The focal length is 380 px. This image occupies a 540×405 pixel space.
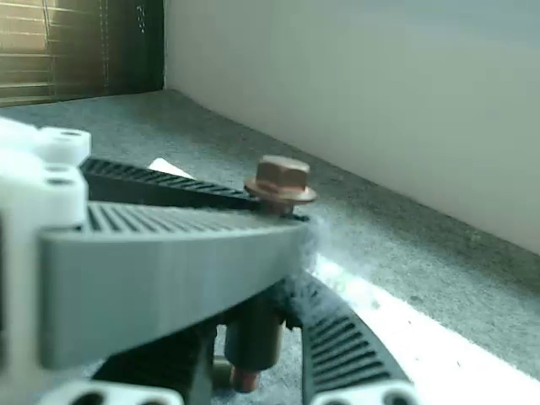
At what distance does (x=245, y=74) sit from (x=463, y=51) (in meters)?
0.326

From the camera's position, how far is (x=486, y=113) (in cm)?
40.8

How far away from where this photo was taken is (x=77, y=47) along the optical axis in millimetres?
642

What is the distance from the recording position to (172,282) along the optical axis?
67 mm

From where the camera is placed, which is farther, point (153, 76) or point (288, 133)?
point (153, 76)

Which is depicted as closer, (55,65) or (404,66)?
(404,66)

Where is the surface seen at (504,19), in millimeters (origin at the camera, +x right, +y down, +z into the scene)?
(219, -179, 371)

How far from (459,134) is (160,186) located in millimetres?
406

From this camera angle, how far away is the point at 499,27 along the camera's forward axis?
37.6cm

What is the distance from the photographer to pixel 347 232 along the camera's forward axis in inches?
15.76

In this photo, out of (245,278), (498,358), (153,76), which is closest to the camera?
(245,278)

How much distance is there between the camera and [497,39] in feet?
1.248

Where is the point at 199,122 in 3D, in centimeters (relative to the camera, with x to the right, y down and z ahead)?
(-13.1, -13.1, 62.0)

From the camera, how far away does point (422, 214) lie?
457 millimetres

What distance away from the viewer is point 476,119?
0.416 m

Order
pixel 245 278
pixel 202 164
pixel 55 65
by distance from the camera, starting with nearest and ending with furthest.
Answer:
pixel 245 278, pixel 202 164, pixel 55 65

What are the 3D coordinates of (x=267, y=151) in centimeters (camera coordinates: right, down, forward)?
(-1.9, -7.5, 55.6)

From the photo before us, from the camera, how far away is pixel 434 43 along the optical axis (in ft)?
1.374

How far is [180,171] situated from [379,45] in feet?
0.935

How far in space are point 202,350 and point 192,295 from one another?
0.026m

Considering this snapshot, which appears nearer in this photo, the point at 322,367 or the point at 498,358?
the point at 322,367

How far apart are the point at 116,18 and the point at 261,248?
72.0 cm

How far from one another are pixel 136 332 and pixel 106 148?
481 millimetres
